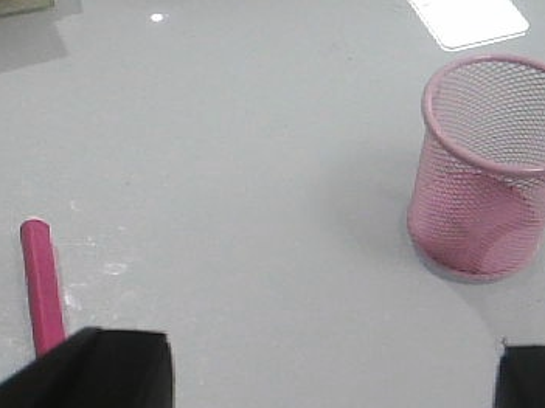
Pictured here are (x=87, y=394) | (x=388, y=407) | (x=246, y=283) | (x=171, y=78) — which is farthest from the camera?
(x=171, y=78)

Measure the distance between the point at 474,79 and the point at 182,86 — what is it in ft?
0.725

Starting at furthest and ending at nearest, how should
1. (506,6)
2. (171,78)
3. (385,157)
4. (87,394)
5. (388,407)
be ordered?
(506,6) > (171,78) > (385,157) > (388,407) > (87,394)

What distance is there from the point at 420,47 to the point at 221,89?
0.154m

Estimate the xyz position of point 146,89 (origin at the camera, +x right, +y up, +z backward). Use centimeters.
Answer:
(-8.7, 8.0, -54.6)

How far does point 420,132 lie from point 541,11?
177 millimetres

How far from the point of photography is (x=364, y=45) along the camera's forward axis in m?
0.573

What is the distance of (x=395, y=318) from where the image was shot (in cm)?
42.0

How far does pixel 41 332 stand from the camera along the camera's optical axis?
1.333 ft

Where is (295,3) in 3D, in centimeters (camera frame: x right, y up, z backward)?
(1.9, 15.9, -60.7)

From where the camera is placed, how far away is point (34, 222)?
0.451 m

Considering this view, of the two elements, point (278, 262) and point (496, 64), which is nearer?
point (496, 64)

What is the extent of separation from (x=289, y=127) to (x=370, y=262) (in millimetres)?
122

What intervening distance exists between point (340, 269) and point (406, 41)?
0.220m

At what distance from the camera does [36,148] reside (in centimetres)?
51.2

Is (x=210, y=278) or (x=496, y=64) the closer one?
(x=496, y=64)

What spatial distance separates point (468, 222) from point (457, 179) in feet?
0.103

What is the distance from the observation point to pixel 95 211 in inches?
18.74

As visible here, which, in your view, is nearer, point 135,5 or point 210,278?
point 210,278

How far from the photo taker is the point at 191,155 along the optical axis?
50.3 cm

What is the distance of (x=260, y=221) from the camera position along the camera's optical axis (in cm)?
46.7

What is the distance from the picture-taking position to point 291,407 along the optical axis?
389mm

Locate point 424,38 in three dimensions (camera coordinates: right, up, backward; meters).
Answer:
(0.116, 0.127, -0.577)
